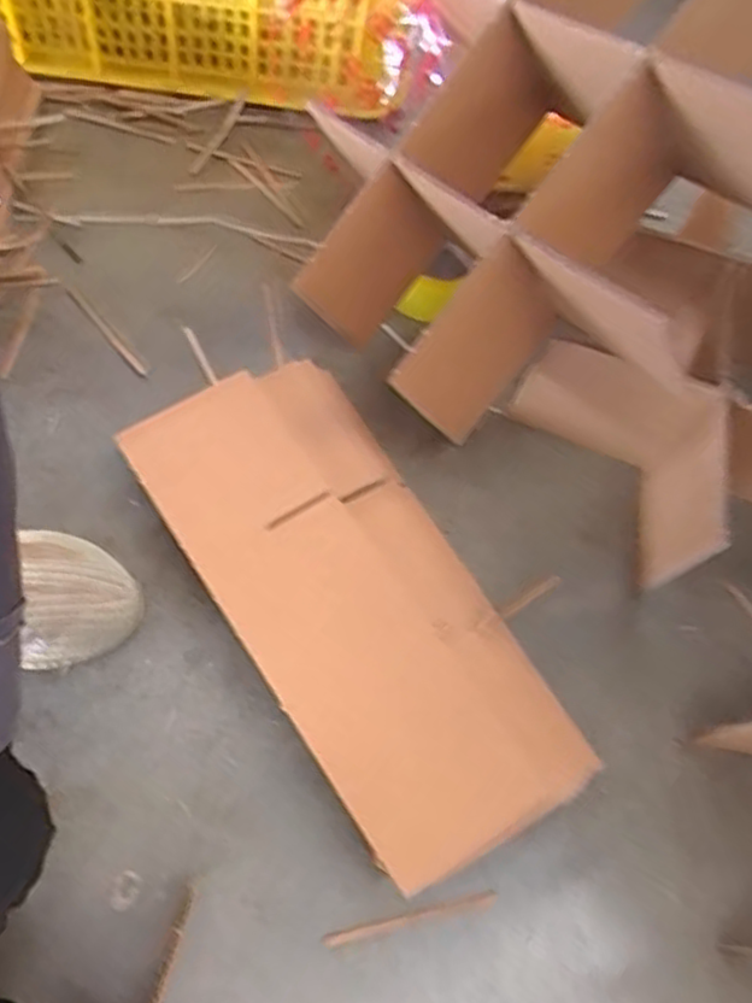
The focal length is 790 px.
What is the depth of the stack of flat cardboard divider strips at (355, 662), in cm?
60.5
